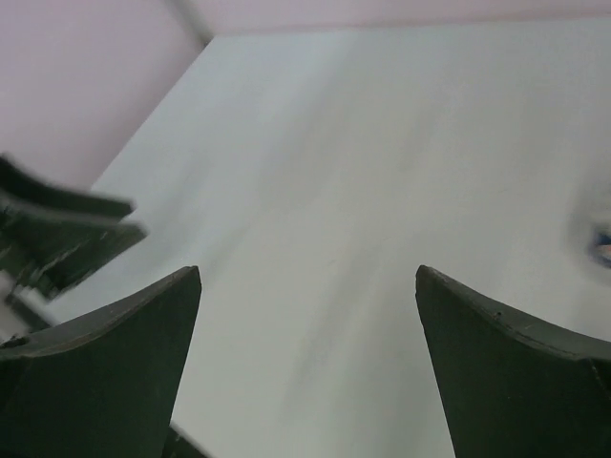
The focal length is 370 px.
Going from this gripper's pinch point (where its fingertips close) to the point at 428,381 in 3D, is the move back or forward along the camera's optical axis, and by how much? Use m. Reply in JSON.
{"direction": "forward", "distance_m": 0.194}

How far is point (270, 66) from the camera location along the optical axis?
0.741 metres

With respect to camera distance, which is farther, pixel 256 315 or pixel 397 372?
pixel 256 315

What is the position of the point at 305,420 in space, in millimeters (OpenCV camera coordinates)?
(0, 196, 369)

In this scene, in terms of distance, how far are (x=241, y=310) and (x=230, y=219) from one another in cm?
14.9

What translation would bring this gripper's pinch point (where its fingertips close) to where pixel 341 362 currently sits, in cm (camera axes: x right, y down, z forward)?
(3.8, 12.5, 23.5)

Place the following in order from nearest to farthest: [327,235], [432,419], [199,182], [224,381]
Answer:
[432,419], [224,381], [327,235], [199,182]

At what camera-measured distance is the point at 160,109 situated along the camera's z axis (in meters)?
0.825

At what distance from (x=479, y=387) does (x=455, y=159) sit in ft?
1.356

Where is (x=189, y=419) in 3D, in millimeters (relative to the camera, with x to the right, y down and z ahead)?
(-133, 222, 419)

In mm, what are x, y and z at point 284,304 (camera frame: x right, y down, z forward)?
(-25, 94, 446)

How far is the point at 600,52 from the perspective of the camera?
1.507 feet

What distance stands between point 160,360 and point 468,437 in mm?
90

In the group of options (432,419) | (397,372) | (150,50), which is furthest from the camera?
(150,50)

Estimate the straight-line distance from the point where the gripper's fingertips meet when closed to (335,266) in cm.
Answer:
30.0

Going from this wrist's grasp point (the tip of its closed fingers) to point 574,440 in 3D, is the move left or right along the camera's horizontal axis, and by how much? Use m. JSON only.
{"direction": "right", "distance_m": 0.048}

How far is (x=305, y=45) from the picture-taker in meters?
0.734

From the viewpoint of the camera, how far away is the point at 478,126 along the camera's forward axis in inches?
18.57

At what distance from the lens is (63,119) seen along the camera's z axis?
0.754 m

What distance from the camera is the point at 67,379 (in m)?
0.067

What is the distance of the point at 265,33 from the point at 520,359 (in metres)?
0.889

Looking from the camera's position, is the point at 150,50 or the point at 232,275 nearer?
the point at 232,275

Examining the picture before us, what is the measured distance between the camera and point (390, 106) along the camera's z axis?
21.72 inches

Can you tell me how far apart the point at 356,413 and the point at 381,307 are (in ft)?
0.357

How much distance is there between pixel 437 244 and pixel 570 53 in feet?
1.058

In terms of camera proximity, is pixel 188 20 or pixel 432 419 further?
pixel 188 20

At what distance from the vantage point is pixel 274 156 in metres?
0.591
